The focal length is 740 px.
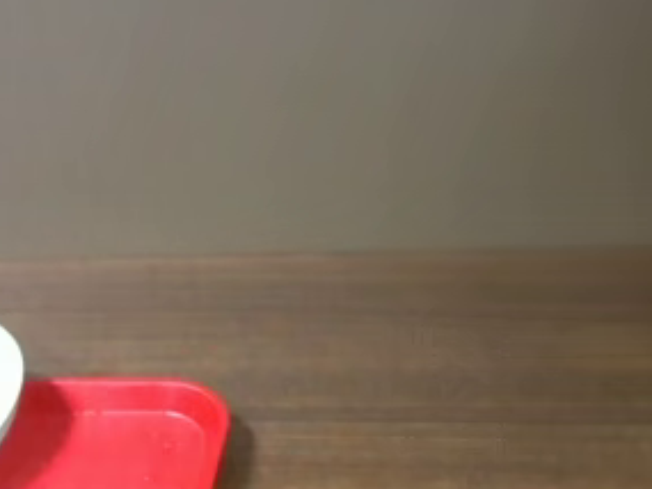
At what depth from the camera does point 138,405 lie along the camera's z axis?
429 millimetres

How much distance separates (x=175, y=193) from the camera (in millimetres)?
613

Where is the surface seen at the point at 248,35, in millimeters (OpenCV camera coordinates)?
(-57, -154, 560)

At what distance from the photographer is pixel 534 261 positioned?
59.7cm

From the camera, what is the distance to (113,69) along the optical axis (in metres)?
0.574

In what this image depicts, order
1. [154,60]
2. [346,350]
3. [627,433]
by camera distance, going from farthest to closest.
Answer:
[154,60], [346,350], [627,433]

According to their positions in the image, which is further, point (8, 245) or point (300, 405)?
point (8, 245)

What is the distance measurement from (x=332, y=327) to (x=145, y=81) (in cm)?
23.9

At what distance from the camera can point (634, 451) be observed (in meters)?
0.380

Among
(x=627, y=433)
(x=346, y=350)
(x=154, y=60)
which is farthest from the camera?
(x=154, y=60)

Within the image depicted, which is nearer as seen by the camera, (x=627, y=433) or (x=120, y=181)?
(x=627, y=433)

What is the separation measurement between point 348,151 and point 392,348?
18.0 centimetres

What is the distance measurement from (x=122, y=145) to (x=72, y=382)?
0.222 m

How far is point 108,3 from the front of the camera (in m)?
0.554

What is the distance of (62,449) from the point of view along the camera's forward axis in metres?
0.401

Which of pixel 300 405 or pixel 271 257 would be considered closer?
pixel 300 405

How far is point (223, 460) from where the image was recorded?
39.2 cm

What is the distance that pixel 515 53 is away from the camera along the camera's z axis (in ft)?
1.828

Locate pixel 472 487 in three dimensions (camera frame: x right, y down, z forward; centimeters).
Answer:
(7.3, 12.1, 36.1)

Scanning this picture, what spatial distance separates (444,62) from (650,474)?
0.330 m

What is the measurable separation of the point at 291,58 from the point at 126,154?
0.153 meters

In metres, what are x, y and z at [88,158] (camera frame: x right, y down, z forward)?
(-0.189, -0.068, 0.604)

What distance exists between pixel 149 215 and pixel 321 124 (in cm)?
16.3
